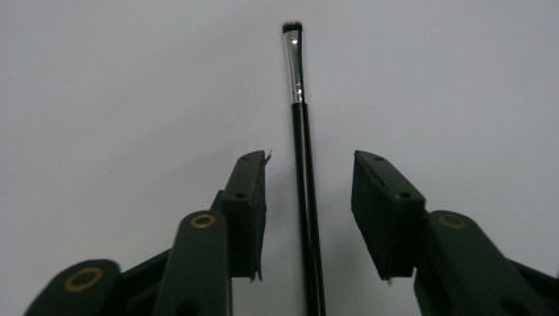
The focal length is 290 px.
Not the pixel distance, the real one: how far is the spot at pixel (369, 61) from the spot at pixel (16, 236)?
It comes to 18.1 cm.
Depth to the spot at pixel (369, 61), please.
About 14.2 cm from the camera.
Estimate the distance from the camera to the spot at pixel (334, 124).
It's roughly 13.4 cm from the lens.
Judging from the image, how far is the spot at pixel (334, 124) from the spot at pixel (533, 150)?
Roughly 8.9 cm in a straight line.
